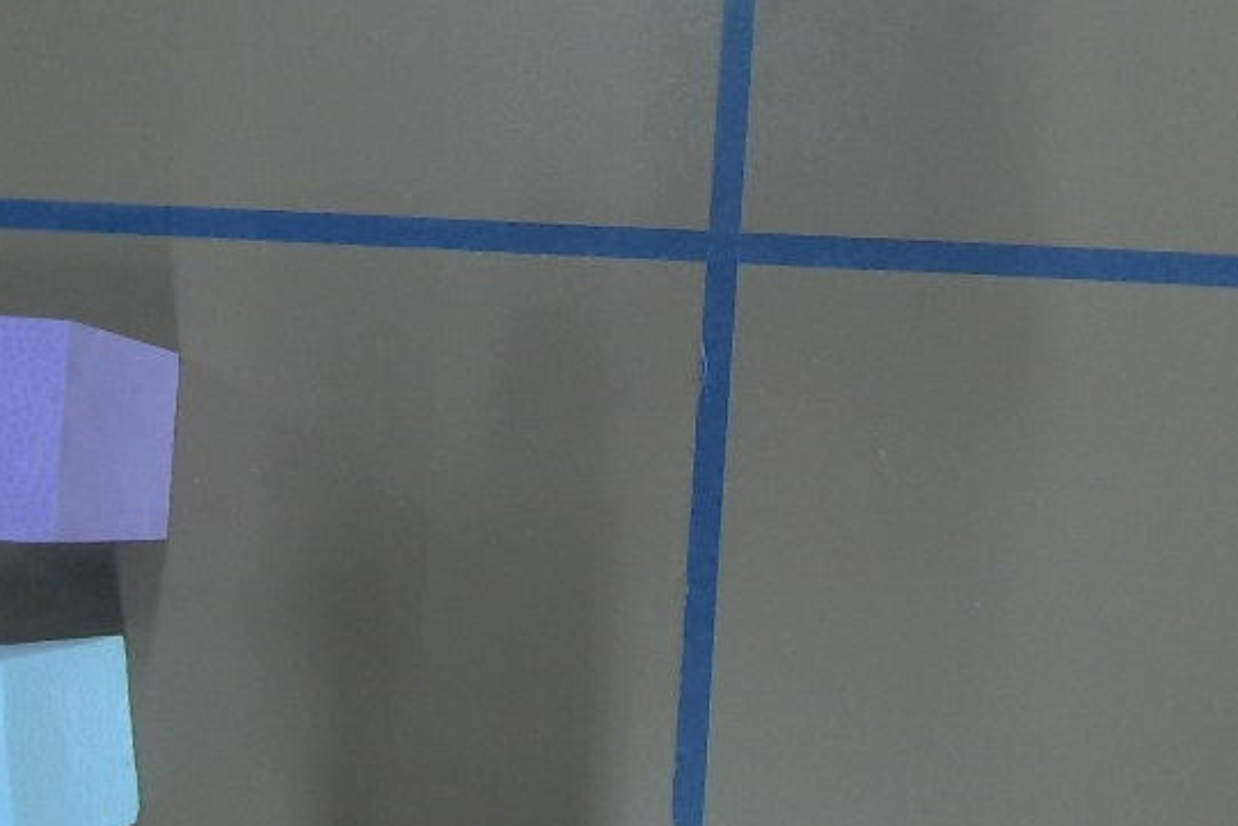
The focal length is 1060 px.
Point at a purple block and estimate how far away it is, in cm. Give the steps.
Pixel: (46, 415)
Endpoints: (40, 541), (49, 322)
Span in the image = sqrt((49 - 40)**2 + (541 - 322)**2) = 219 px
True span ~ 5.9 cm
Distance = focal length * true span / span in the image = 1060 * 5.9 / 219 = 28.6 cm
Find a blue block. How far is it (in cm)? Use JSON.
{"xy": [26, 763], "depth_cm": 28.7}
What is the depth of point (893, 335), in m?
0.334
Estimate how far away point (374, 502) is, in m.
0.340
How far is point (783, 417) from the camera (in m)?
0.335
